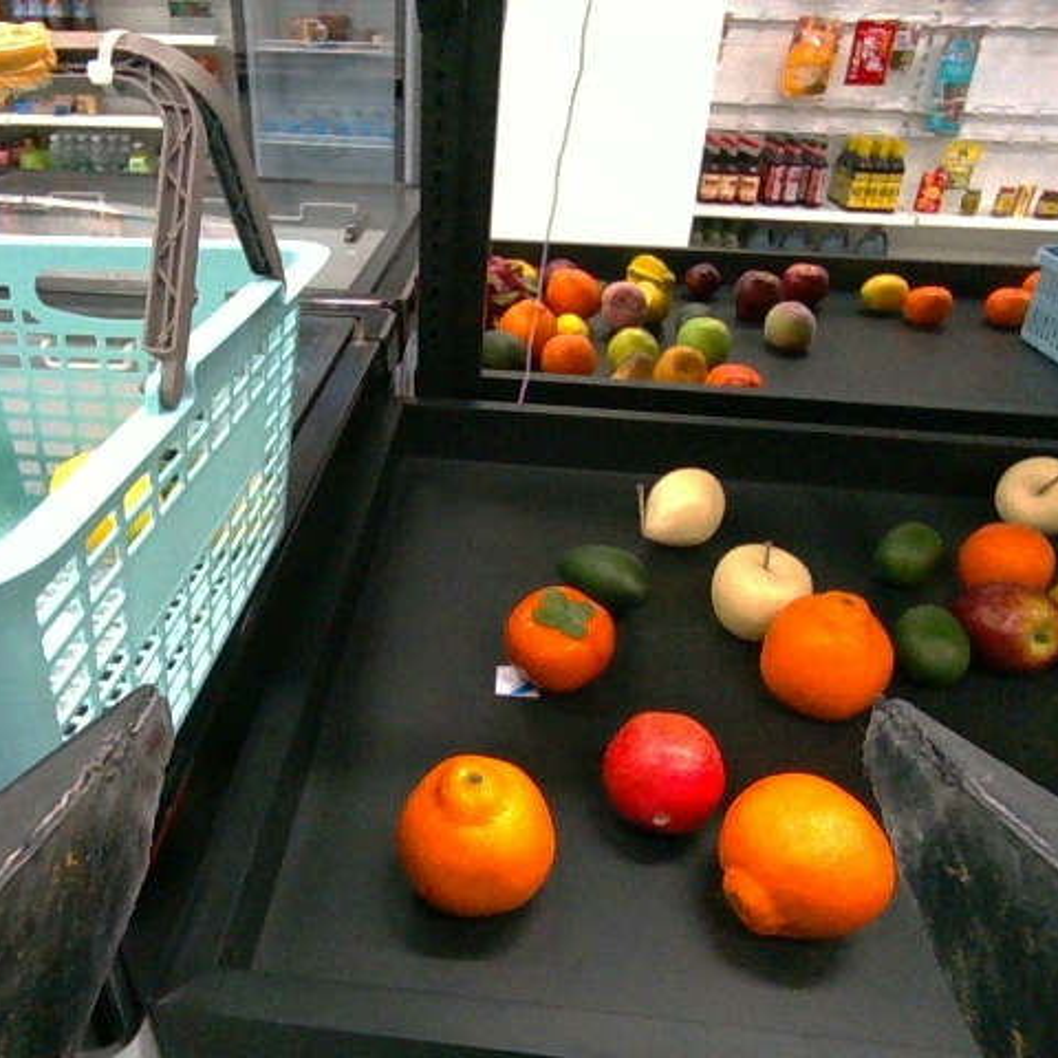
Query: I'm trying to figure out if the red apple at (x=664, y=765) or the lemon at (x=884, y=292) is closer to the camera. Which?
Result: The red apple.
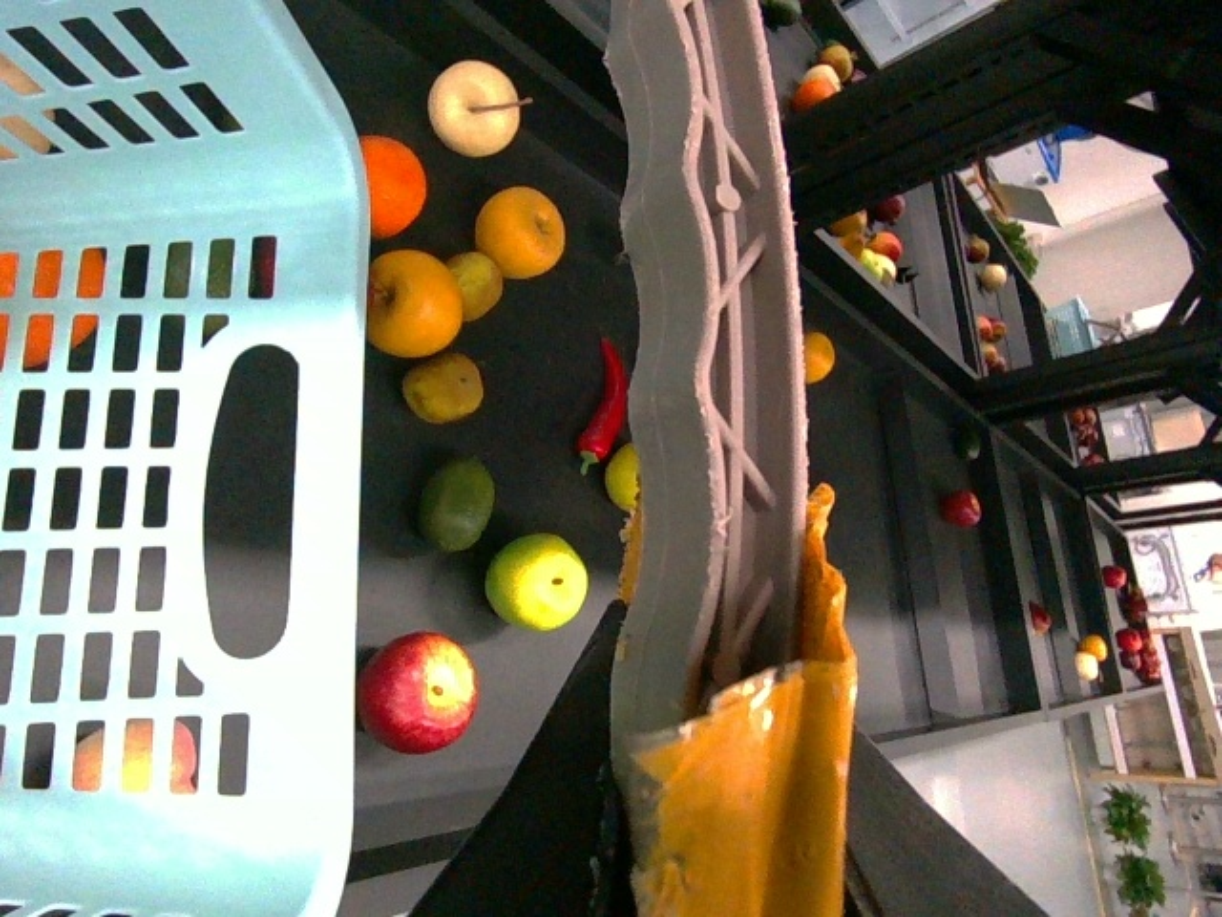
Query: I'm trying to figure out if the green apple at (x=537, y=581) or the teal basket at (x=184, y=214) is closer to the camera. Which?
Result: The teal basket.
